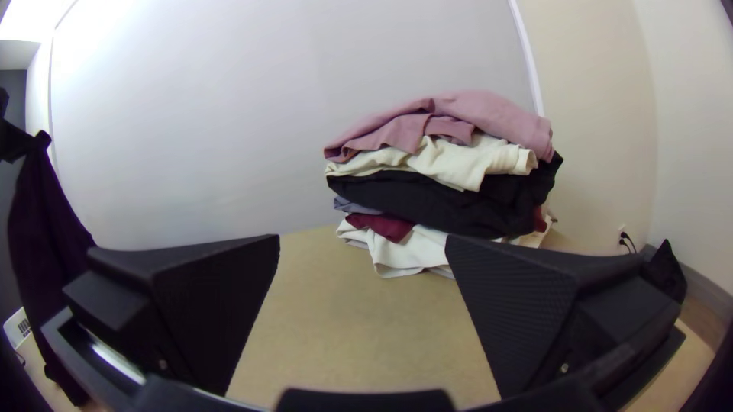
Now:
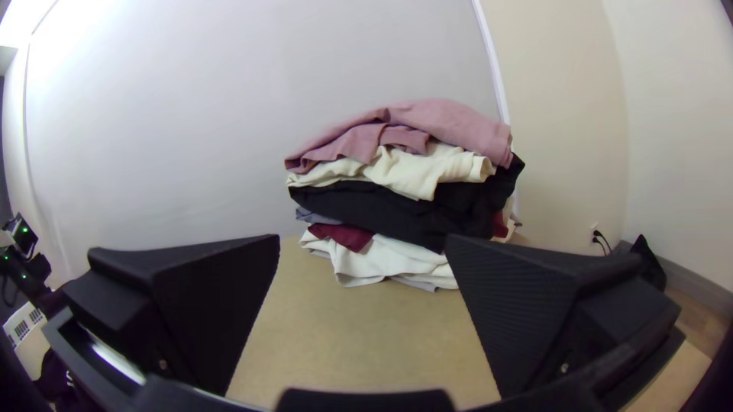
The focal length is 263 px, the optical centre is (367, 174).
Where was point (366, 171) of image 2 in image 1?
[410, 161]
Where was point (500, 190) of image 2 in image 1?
[541, 184]
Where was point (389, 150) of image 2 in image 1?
[434, 140]
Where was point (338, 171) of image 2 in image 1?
[381, 160]
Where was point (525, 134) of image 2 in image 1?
[559, 130]
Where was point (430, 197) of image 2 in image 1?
[476, 188]
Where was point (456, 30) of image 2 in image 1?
[492, 24]
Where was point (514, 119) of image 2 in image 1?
[548, 114]
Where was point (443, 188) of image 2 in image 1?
[488, 180]
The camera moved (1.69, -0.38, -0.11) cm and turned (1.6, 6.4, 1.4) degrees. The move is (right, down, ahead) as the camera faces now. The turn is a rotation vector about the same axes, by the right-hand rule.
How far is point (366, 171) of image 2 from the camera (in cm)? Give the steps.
Same point in image 1: (410, 161)
Lens distortion: small
With the camera's turn undone = (410, 161) rotated by (-1.6, -6.4, -1.4) degrees = (380, 168)
Disparity in x = 380 - 366 = 14 px
Pixels from centre = 380 - 367 = 13 px
Depth = (focal length * move right - pixels from centre * move ahead) / disparity = (263 * 1.69 - 13 * (-0.11)) / 14 = (444.47 - (-1.43)) / 14 = 445.9 / 14 = 31.8 cm
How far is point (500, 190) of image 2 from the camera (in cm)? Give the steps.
Same point in image 1: (541, 184)
Lens distortion: too large to triangulate
Estimated depth ~ 24.7 cm
